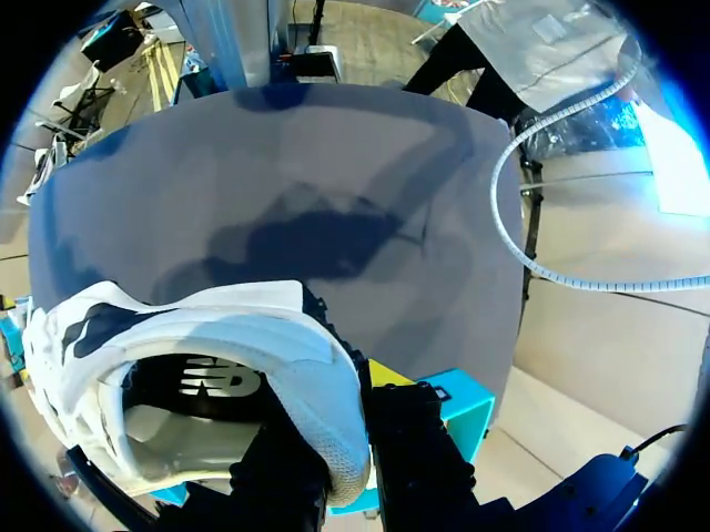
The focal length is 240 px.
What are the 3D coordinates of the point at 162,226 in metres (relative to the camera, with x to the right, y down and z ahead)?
(-0.354, -0.084, 0.324)

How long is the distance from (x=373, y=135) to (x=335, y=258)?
0.25 m

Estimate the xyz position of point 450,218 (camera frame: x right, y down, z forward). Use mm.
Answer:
(203, -110, 450)

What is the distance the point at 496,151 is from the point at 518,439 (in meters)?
2.19

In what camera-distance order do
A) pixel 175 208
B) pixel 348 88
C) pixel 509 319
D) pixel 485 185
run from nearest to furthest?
pixel 175 208 → pixel 348 88 → pixel 485 185 → pixel 509 319

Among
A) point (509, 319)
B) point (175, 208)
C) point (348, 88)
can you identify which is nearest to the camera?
point (175, 208)

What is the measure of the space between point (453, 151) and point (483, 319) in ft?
1.31

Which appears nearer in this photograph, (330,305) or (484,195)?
(330,305)

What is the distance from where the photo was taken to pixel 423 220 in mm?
435

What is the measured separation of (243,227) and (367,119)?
0.31m

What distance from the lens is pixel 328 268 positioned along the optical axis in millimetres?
404

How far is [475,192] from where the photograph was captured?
1.508 feet

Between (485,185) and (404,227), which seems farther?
(485,185)

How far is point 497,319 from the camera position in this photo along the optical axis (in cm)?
51.3

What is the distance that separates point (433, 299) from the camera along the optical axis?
45.8 cm

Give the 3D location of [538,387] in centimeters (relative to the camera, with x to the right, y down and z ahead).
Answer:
(126.8, 79.3, 108.0)

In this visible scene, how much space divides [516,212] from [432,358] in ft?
1.43

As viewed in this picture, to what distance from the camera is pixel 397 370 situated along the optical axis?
45.6 cm

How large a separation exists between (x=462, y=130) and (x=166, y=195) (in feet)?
2.12

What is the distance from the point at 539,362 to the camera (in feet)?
3.88

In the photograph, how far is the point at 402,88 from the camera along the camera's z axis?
113.6cm

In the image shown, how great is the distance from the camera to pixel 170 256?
33.4cm

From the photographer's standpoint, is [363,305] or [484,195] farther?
[484,195]
